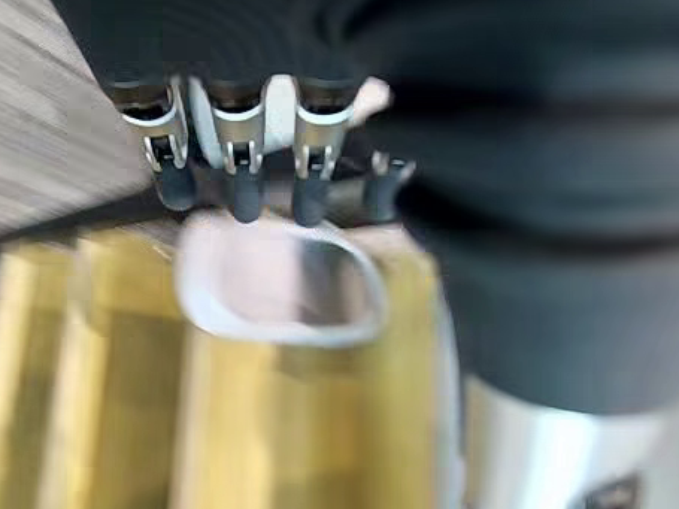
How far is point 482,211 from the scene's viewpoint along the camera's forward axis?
0.063 metres

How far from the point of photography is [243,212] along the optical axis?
0.574 ft

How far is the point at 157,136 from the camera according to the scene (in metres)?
0.129

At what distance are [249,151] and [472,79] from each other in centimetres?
10.5

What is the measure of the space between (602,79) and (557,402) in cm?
4.8

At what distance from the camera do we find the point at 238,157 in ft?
0.496

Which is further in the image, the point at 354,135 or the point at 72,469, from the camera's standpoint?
the point at 72,469

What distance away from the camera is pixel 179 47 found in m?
0.074

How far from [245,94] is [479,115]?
84 millimetres

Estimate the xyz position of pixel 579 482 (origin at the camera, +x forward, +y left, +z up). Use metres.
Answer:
(0.083, -0.043, -0.041)

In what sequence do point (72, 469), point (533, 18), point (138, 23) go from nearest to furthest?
point (533, 18) → point (138, 23) → point (72, 469)

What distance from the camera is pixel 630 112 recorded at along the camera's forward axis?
51 millimetres

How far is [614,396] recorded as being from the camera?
0.070 metres

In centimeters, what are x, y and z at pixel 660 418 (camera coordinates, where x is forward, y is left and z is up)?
(7.7, -5.2, -2.7)

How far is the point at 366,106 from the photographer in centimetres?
16.6

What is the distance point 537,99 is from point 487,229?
0.018 metres

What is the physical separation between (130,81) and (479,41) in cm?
6.4

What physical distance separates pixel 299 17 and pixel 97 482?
449mm

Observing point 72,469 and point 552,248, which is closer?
point 552,248

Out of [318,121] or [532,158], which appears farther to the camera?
[318,121]

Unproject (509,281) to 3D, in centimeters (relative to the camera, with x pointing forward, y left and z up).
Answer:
(6.6, -2.4, -0.4)

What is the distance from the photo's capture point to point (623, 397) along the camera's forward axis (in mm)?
70

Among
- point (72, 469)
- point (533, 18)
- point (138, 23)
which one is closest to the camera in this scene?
point (533, 18)
